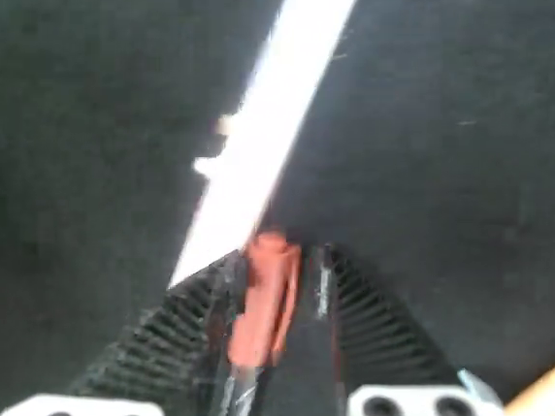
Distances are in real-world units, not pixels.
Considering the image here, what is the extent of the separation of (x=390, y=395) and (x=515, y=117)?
0.07 metres

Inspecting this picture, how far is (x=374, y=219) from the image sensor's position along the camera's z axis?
119mm

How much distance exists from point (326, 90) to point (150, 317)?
0.07 m

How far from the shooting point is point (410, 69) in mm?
103

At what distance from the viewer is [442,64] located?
0.335ft

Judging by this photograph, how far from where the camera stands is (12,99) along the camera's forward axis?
0.11 metres

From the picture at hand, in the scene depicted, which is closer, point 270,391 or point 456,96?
point 456,96

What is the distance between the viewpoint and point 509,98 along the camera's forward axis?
0.341 feet

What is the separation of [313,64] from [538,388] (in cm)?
12.2

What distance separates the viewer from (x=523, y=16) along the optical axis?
9.7cm

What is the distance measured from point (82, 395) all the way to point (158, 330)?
21mm

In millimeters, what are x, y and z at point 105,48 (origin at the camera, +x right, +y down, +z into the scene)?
(-41, -38, 106)

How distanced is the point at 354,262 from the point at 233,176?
4.1 centimetres

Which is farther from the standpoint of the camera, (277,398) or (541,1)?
(277,398)

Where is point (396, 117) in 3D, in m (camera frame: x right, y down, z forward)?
(0.029, -0.022, 0.108)

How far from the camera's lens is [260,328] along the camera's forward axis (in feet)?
0.42

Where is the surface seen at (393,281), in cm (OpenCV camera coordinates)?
(3.4, 2.2, 12.6)

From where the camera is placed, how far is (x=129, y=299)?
13.4cm

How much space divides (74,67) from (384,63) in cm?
7.5

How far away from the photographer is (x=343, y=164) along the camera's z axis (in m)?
0.11
